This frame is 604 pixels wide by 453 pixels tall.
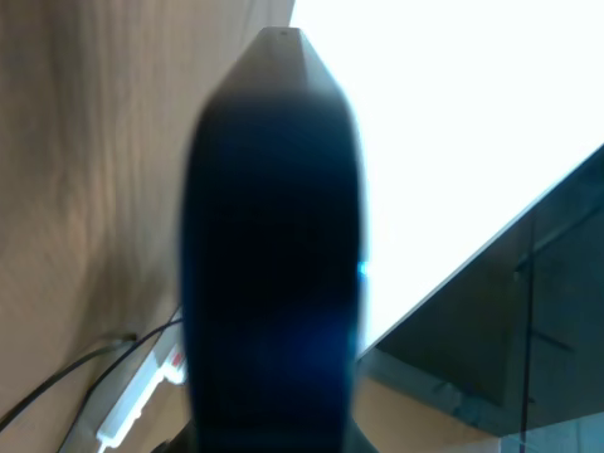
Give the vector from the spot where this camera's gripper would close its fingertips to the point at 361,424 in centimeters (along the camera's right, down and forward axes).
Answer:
(14.6, 43.5, 87.5)

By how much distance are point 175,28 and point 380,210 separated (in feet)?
1.426

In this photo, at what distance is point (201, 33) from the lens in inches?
10.88

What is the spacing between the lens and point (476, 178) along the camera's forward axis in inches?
20.54

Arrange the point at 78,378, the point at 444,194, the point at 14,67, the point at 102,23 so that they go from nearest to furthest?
1. the point at 14,67
2. the point at 102,23
3. the point at 78,378
4. the point at 444,194

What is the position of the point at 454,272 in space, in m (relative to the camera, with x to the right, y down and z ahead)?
(0.243, 0.073, 0.667)

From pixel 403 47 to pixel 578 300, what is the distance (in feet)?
9.189

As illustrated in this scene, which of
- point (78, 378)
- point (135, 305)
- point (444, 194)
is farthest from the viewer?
point (444, 194)

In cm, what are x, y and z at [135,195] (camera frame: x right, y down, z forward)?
(-12.5, -2.3, 29.8)

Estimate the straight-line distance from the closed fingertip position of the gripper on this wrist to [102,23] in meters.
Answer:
0.179

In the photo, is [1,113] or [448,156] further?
[448,156]

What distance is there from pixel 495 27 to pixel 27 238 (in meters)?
0.424

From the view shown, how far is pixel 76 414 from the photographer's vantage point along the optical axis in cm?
39.8

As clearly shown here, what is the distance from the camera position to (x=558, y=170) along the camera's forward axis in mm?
476

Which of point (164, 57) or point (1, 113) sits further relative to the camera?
point (164, 57)

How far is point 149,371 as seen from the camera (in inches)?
21.00

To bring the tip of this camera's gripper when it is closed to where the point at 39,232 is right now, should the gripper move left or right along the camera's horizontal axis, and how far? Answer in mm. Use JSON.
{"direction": "left", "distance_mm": 135}

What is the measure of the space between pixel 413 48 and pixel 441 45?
0.027 metres

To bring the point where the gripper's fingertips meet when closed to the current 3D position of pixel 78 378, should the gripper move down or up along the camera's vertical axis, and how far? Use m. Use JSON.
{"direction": "down", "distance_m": 0.105}

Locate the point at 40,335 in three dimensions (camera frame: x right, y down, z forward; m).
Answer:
(-0.174, 0.073, 0.261)

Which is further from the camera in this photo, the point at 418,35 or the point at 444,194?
the point at 444,194

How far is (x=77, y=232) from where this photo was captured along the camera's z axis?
246 millimetres

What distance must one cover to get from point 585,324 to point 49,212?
3.096 m

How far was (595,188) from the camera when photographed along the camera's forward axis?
2534 mm

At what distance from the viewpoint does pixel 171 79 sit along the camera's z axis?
0.881 feet

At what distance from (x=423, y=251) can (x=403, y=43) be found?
329 millimetres

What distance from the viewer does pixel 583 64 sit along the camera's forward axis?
1.289ft
